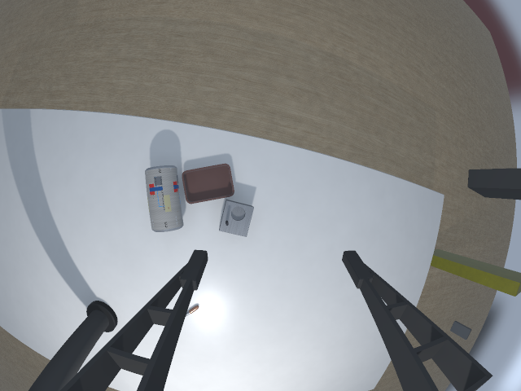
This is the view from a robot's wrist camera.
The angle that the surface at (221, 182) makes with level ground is 0 degrees.
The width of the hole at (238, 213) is 2.8 centimeters.
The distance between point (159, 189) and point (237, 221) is 16.1 centimeters.
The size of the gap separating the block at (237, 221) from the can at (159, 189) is 7.2 centimeters.
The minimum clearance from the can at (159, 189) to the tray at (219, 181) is 0.8 centimeters.
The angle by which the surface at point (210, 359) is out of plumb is 90 degrees.
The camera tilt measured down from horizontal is 80 degrees.
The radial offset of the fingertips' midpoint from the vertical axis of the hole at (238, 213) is 1.4 centimeters.
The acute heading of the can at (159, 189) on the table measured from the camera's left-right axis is 84 degrees.
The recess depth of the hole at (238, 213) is 0.7 centimeters.
